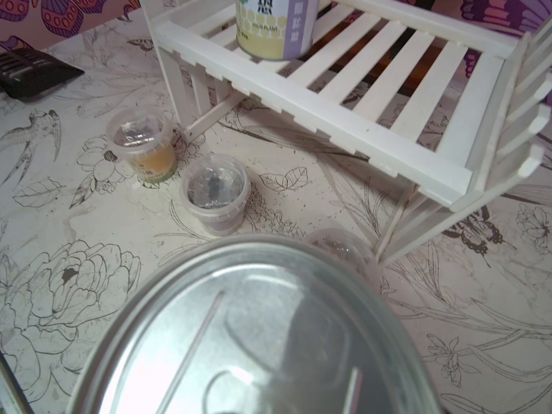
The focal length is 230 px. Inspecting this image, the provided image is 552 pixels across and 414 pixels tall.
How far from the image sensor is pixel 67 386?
0.191 meters

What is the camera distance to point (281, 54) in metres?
0.207

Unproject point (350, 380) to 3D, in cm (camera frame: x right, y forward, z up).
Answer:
(2.4, 7.8, -5.2)

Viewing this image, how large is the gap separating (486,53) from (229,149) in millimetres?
295

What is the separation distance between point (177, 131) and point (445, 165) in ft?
1.071

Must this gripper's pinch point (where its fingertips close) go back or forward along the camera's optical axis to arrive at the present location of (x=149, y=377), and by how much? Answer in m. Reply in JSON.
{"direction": "back", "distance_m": 0.031}

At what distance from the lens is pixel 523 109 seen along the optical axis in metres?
0.159

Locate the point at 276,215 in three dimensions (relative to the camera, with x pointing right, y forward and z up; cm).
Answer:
(-0.1, 28.7, -0.9)

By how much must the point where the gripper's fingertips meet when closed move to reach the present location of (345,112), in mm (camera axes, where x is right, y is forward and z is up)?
(55, 72, 112)

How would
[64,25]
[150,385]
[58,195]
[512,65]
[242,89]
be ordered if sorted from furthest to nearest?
[64,25] > [58,195] > [512,65] > [242,89] > [150,385]

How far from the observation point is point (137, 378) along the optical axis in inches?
2.94

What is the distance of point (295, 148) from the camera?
0.342 metres

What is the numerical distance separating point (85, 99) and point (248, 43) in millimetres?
330

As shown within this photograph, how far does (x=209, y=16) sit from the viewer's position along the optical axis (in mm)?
240

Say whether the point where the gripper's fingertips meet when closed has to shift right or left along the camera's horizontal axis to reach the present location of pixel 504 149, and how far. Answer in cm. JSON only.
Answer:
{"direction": "right", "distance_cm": 14.0}

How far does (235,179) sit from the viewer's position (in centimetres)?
23.3

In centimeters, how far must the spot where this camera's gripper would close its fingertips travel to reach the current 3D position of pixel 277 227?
18.6

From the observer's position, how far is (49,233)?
0.825 feet

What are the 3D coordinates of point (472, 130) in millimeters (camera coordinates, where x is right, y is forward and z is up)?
(145, 183, 53)

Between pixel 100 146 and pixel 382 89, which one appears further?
pixel 100 146

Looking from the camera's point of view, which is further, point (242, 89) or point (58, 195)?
point (58, 195)

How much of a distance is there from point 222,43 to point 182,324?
0.233 meters

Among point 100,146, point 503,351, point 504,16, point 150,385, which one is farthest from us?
point 504,16

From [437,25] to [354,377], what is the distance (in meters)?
0.316

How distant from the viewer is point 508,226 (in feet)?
1.003

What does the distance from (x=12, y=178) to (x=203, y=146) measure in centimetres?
25.1

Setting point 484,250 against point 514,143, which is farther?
point 484,250
